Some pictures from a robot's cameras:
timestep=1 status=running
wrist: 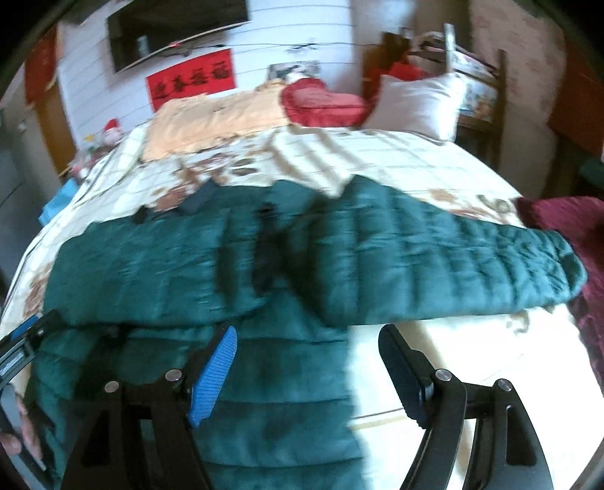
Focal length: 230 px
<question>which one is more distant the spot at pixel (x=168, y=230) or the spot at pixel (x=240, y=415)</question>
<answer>spot at pixel (x=168, y=230)</answer>
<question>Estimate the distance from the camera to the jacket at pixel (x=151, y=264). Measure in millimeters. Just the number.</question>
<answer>207</answer>
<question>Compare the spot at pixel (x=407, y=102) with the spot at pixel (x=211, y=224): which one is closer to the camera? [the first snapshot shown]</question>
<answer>spot at pixel (x=211, y=224)</answer>
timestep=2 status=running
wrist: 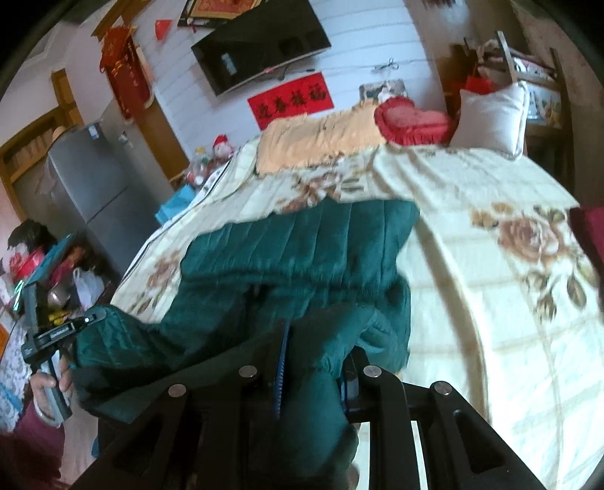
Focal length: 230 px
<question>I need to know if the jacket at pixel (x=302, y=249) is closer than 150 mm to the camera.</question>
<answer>No.</answer>
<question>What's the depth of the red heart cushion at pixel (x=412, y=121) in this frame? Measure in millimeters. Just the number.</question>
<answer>782</answer>
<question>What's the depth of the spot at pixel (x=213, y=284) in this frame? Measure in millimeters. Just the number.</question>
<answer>406</answer>
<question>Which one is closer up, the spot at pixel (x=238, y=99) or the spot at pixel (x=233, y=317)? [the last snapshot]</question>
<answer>spot at pixel (x=233, y=317)</answer>
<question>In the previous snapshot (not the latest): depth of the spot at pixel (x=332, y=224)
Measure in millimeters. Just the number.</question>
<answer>194</answer>
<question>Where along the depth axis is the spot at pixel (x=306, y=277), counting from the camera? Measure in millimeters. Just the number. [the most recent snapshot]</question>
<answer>317</answer>
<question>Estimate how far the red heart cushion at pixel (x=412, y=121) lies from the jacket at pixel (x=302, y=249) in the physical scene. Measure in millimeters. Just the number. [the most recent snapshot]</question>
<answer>889</answer>
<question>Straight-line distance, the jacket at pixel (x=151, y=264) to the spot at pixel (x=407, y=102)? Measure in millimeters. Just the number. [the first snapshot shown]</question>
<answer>855</answer>
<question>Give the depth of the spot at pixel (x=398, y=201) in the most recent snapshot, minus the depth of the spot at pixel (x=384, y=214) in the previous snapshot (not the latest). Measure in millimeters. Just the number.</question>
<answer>142</answer>
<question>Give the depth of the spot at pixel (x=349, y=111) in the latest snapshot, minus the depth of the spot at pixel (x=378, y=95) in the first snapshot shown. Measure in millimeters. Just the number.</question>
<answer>241</answer>
